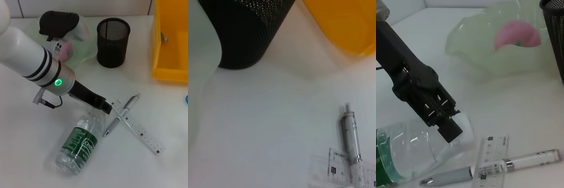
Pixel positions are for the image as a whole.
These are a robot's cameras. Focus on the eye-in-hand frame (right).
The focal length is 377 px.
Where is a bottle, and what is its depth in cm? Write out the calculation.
Location: (381, 159)
Edges: (380, 128), (400, 184)
Size in pixels = √((400 − 380)² + (184 − 128)²) = 59 px
Physical size ≈ 6.2 cm
Depth = focal length × physical size ÷ size in pixels = 377 × 6.2 ÷ 59 = 39.6 cm
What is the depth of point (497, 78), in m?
0.544
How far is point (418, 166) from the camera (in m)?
0.397
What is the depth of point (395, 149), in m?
0.392
